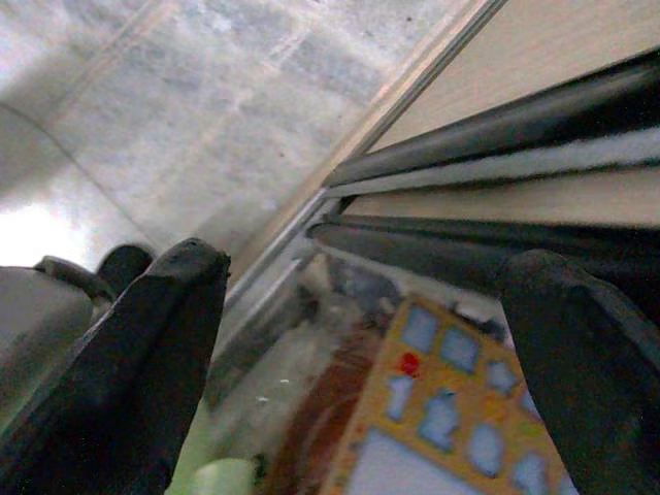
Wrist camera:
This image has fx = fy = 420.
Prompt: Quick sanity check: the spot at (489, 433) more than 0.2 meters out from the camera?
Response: Yes.

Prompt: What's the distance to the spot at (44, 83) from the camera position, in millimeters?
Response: That's 563 millimeters.

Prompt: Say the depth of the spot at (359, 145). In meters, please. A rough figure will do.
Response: Roughly 0.58 meters.

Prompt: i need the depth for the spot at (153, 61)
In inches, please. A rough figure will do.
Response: Close to 23 inches.

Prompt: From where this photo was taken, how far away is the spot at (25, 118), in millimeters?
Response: Close to 564 millimeters.

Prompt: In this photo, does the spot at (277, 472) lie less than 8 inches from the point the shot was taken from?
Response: No.

